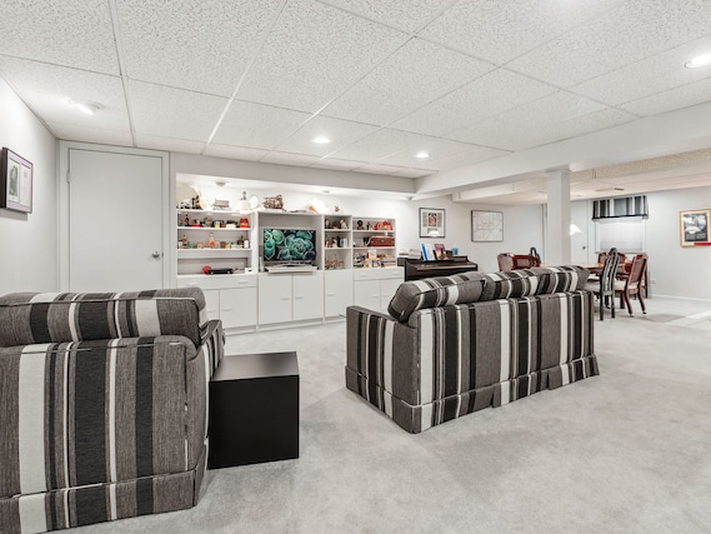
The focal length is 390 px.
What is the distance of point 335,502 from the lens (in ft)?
5.43

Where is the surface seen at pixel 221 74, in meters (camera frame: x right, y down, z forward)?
(-0.89, -1.29, 2.65)

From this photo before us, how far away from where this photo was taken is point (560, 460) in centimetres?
191

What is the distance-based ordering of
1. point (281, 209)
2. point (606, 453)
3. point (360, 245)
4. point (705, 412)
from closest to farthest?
point (606, 453), point (705, 412), point (281, 209), point (360, 245)

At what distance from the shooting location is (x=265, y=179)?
17.4 ft

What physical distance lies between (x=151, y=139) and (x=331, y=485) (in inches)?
154

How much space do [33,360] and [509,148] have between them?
467 centimetres

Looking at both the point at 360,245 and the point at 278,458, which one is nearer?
the point at 278,458

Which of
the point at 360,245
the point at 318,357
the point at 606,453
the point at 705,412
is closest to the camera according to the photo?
the point at 606,453

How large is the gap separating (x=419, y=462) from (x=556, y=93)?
9.18 ft

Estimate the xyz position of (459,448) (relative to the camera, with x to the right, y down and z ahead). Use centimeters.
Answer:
(55, 96, 206)

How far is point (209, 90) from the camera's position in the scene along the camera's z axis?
2.93m

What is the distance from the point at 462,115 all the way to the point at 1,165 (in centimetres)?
341

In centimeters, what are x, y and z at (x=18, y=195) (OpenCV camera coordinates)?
(-239, -50, 285)

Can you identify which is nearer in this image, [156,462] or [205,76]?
[156,462]

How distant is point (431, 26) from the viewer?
6.73ft

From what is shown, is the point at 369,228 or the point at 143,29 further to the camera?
the point at 369,228

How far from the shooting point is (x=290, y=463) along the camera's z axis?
198 centimetres

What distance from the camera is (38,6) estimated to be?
191cm

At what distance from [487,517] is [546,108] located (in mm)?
3107

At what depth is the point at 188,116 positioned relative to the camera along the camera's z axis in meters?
3.49

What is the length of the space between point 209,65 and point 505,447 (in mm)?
2870

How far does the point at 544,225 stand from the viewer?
9.67m
